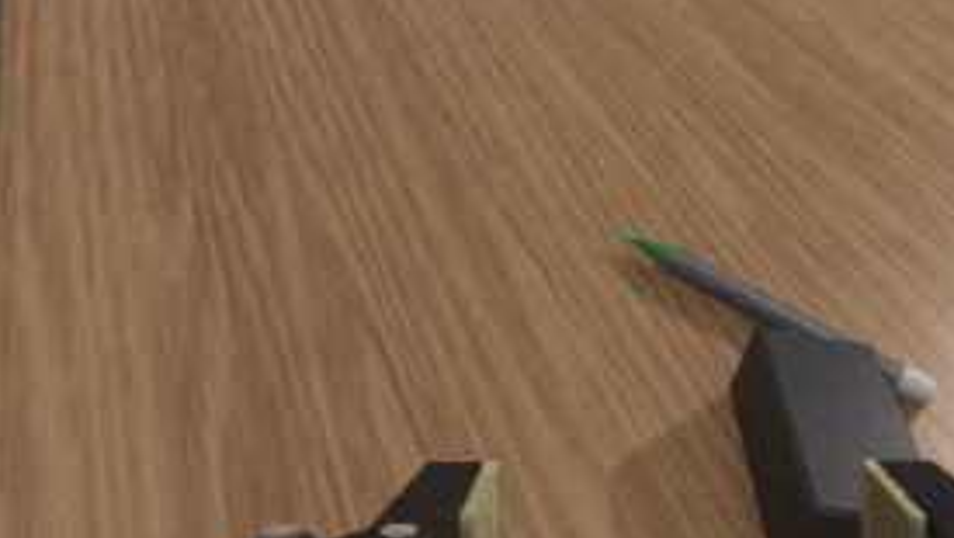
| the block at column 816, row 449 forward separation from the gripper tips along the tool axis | 51 millimetres |
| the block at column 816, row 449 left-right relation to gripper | right |
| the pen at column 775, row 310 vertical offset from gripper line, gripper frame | up by 17 millimetres |
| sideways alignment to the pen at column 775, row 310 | right by 35 millimetres |
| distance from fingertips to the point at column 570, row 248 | 138 millimetres |
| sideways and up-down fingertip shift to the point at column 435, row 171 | left by 68 millimetres and up by 57 millimetres |
